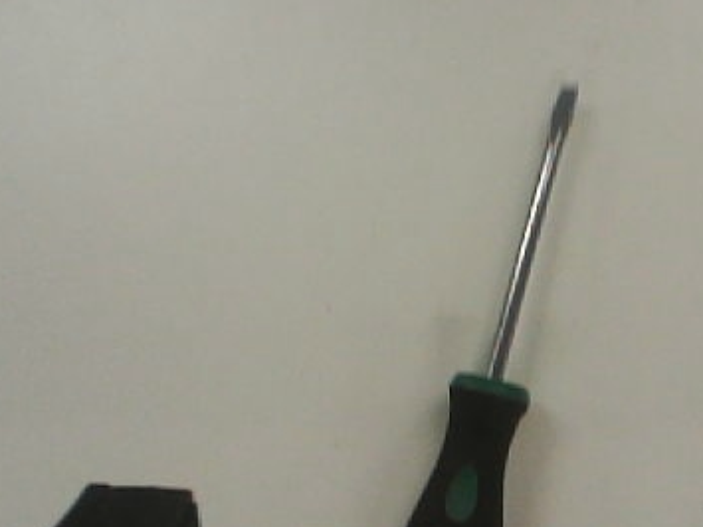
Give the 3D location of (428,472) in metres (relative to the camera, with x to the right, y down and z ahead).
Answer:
(0.025, 0.067, 0.313)

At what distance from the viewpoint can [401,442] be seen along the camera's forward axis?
31.7cm

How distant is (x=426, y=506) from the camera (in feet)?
0.954

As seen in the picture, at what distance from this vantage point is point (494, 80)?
0.333 meters

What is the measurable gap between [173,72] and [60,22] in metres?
0.046

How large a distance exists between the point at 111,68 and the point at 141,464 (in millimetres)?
139

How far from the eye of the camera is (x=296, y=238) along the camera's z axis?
0.337 meters

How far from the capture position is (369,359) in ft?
1.062

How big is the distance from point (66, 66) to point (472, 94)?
145mm

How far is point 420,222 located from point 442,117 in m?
0.037

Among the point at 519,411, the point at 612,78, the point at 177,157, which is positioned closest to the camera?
the point at 519,411

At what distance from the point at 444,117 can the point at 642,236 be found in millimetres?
78

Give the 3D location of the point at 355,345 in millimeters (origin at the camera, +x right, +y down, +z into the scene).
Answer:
(1, 27, 325)

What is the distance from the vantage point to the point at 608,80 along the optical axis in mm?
324

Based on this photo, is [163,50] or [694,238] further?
[163,50]

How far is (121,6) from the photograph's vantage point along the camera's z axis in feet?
1.199

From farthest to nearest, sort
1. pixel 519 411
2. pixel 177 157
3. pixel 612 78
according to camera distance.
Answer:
pixel 177 157, pixel 612 78, pixel 519 411

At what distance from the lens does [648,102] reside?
12.61 inches

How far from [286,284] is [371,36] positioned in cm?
9.1

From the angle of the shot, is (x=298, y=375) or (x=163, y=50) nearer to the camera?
(x=298, y=375)

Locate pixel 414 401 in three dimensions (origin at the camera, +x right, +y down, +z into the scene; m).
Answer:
(0.021, 0.045, 0.318)

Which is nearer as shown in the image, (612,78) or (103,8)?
(612,78)

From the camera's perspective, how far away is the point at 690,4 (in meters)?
0.324
